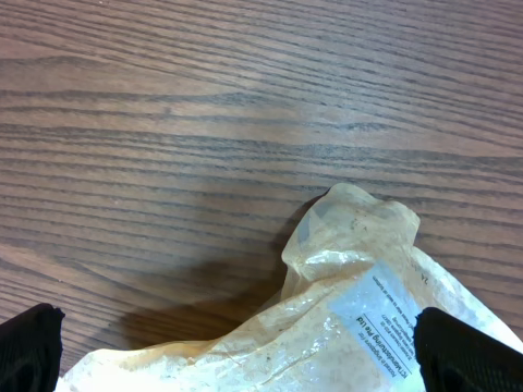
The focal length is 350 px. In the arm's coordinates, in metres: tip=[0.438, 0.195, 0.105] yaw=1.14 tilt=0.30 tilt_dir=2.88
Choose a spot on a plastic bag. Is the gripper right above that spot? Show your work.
Plastic bag: pixel (326, 342)
Where the gripper would land: (257, 230)
Gap right in the picture ≈ 0.032 m
Gap up in the picture ≈ -0.035 m
Picture right, in the arm's axes = (cos(yaw), sin(yaw)) = (cos(1.14), sin(1.14)) = (0.418, 0.909)
Picture up, in the arm's axes = (-sin(yaw), cos(yaw)) = (-0.909, 0.418)
Move = gap right × picture right + gap up × picture up = 0.032 × (0.418, 0.909) + (-0.035) × (-0.909, 0.418) = (0.045, 0.014) m
Goal = tip + move = (0.438, 0.195) + (0.045, 0.014) = (0.483, 0.209) m
Length of the move = √(0.045² + 0.014²) = 0.047 m
Lined up (within 0.02 m)? 0.047 ≥ 0.02, so no
